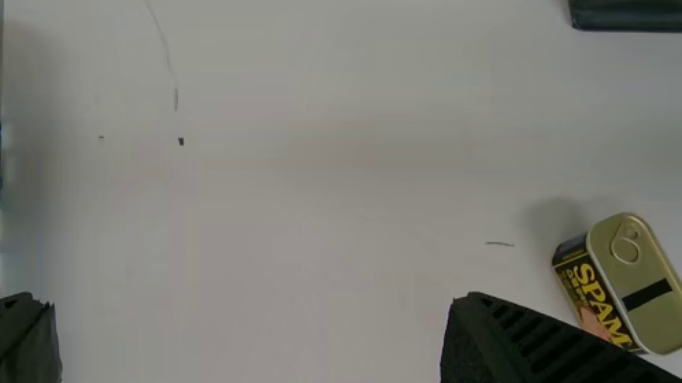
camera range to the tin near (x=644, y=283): 0.368 metres
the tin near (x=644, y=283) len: 0.098 metres
